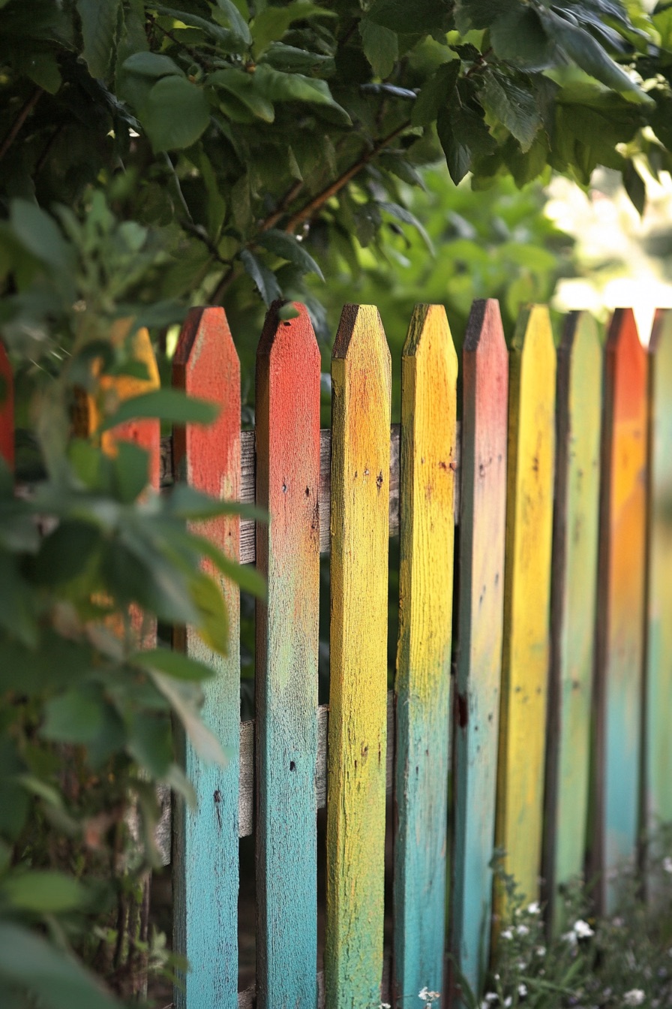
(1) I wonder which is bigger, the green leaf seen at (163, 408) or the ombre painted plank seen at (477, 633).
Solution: the ombre painted plank
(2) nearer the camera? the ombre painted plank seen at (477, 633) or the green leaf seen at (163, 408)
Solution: the green leaf
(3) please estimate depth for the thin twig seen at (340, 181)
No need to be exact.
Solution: 1.9 meters
